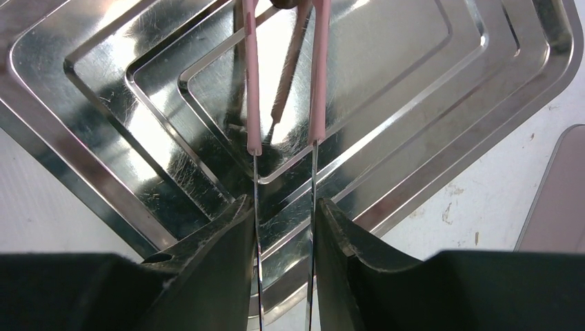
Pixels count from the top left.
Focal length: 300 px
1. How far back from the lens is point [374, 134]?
0.218 metres
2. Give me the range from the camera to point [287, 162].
0.209 metres
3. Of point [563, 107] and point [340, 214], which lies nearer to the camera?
point [340, 214]
